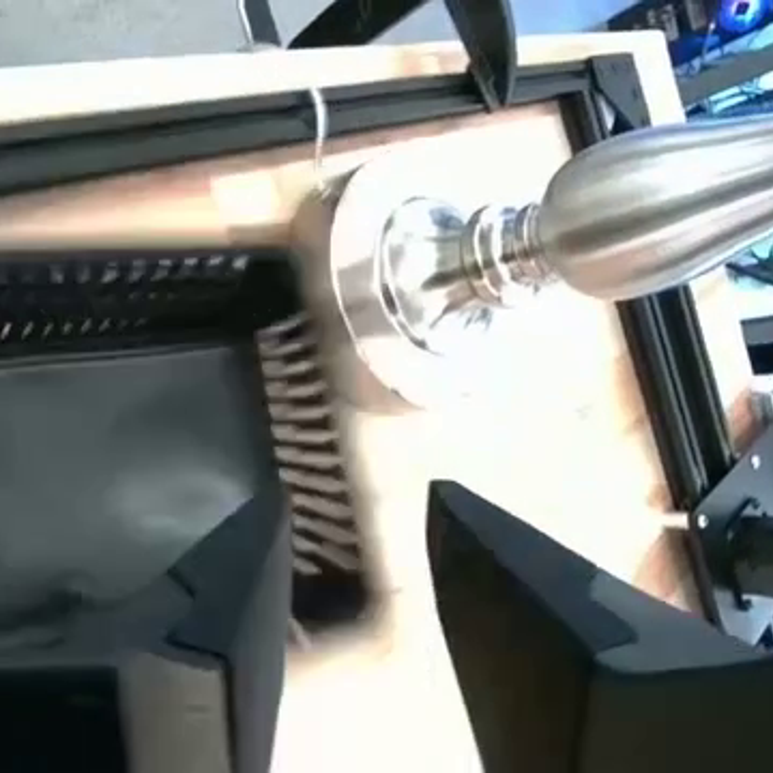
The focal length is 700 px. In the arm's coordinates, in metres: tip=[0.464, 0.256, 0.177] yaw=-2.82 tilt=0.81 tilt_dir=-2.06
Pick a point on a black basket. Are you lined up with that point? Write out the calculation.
Black basket: pixel (11, 473)
Where the gripper would land if lowered straight down: (35, 516)
Error right in the image ≈ -0.008 m
Error up in the image ≈ 0.014 m
Image right, in the arm's axes = (cos(yaw), sin(yaw)) = (cos(-2.82), sin(-2.82)) = (-0.949, -0.316)
Image up, in the arm's axes = (-sin(yaw), cos(yaw)) = (0.316, -0.949)
Move = error right × image right + error up × image up = -0.008 × (-0.949, -0.316) + 0.014 × (0.316, -0.949) = (0.012, -0.011) m
New position = tip + move = (0.464, 0.256) + (0.012, -0.011) = (0.476, 0.245) m
Length of the move = √(0.012² + (-0.011)²) = 0.016 m
Lined up (within 0.02 m)? 0.016 < 0.02, so yes
